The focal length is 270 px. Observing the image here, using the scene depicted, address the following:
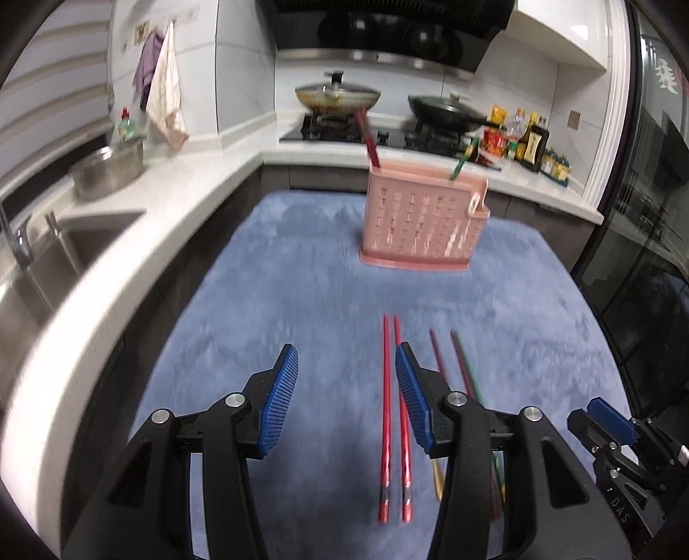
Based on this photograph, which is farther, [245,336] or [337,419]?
[245,336]

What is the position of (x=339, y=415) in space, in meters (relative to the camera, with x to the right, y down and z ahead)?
(-0.005, 0.132, 0.234)

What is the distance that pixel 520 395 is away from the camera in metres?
0.24

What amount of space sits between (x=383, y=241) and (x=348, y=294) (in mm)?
94

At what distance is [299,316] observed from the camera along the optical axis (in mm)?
320

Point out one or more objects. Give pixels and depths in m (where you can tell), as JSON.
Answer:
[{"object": "sink", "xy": [65, 250]}, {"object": "dark glass door", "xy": [646, 216]}, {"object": "pink slotted utensil holder", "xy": [424, 220], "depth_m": 0.347}, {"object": "green-handled utensil", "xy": [463, 161], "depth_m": 0.343}, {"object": "steel bowl", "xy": [108, 172]}, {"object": "blue cloth", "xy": [302, 280], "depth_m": 0.367}]

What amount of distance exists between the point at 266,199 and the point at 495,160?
90.5cm

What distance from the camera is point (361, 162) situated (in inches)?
27.01

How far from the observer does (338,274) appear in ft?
1.25

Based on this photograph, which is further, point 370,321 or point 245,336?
point 370,321

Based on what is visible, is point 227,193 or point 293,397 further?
point 227,193

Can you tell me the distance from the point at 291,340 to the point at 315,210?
30.1 centimetres

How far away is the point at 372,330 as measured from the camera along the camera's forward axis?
31.2 cm

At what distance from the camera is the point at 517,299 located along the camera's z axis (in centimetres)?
36.5

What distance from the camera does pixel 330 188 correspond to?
0.76 m

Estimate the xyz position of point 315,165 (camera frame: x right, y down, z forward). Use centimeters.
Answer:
(-8.4, -32.8, 70.9)

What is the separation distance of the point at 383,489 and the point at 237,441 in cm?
19.2

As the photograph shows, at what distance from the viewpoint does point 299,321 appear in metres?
0.32
